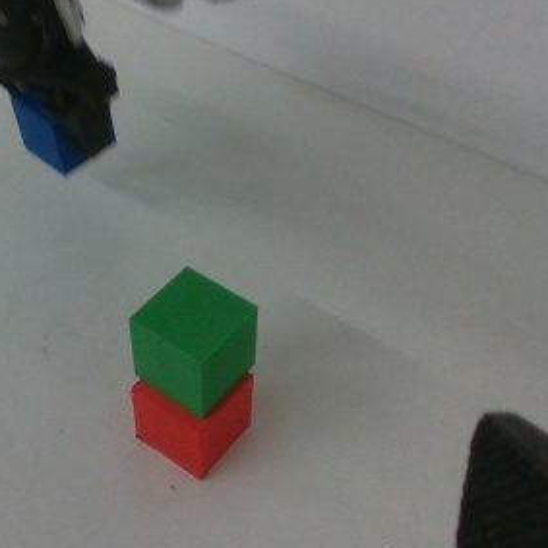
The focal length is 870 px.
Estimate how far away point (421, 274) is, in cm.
61.4
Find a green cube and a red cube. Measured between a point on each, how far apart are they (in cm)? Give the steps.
Green cube: at (194, 326), depth ~ 45.4 cm
Red cube: at (190, 438), depth ~ 48.8 cm
Gap in the image plane ~ 6.6 cm
Depth gap = 48.8 - 45.4 = 3.4 cm
Total distance = sqrt(gap in the image plane**2 + depth gap**2) = sqrt(6.6**2 + 3.4**2) = 7.4 cm
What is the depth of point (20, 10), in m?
0.527
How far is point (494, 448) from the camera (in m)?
0.108
